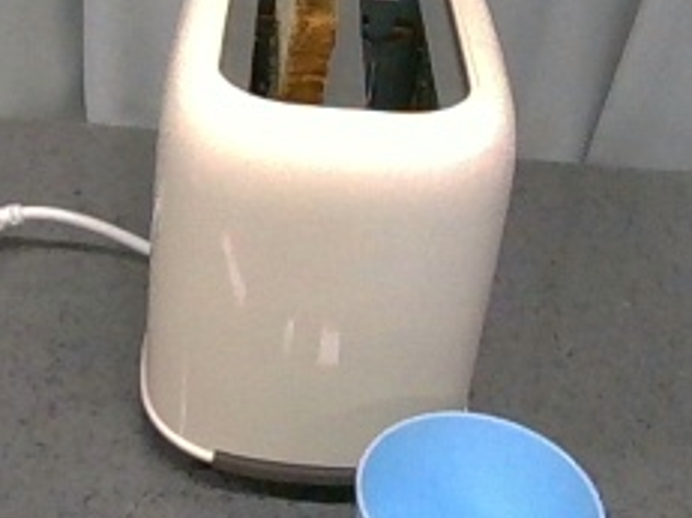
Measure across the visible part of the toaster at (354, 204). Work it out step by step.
Real size: about 12.4 cm
Opposite edges: (154, 188), (500, 217)
Size in the image = sqrt((500 - 154)^2 + (217 - 188)^2) = 347 px
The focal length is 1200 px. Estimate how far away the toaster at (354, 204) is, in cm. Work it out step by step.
Distance = focal length * real size / size in the image = 1200 * 12.4 / 347 = 42.9 cm
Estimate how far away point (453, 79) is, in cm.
44.0
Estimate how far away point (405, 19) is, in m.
0.519
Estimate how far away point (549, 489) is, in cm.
40.1
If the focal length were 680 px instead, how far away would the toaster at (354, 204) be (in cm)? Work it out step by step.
Distance = focal length * real size / size in the image = 680 * 12.4 / 347 = 24.3 cm
